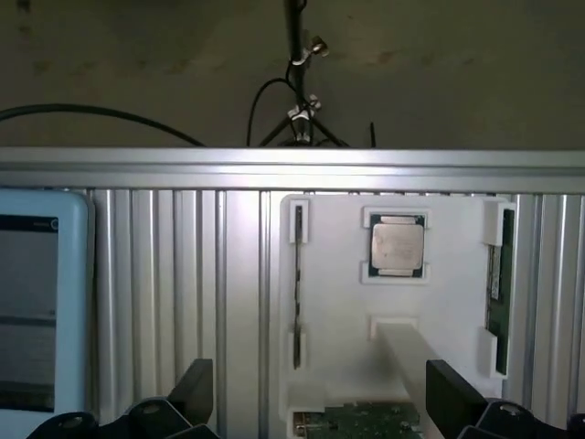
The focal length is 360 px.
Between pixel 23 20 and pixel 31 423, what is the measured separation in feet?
4.613

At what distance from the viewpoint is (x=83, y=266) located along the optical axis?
11.52 inches

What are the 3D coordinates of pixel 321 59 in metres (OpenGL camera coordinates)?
(0.096, 0.534, -1.167)

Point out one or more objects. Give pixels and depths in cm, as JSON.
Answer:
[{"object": "ram", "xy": [497, 283], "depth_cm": 29.4}, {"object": "white holder", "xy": [338, 303], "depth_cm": 31.6}, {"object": "square silver processor chip", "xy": [398, 244], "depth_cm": 29.9}]

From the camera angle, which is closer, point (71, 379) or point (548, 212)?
point (71, 379)

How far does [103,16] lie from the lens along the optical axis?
1181 millimetres

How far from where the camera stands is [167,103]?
1.177 meters

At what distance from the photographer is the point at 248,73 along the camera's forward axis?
1.172 metres

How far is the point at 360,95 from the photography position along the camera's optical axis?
1.161 meters

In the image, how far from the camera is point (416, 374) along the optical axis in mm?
212

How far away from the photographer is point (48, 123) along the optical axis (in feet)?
3.892

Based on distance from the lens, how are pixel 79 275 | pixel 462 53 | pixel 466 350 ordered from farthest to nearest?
pixel 462 53 > pixel 466 350 > pixel 79 275

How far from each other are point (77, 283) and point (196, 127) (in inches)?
37.97

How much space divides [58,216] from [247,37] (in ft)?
3.521

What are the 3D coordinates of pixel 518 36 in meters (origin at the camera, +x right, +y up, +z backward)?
(0.730, 0.603, -1.144)

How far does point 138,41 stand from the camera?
118.0 centimetres

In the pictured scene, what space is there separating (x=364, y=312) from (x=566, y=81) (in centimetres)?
127.4

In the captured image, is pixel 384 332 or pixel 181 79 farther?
pixel 181 79
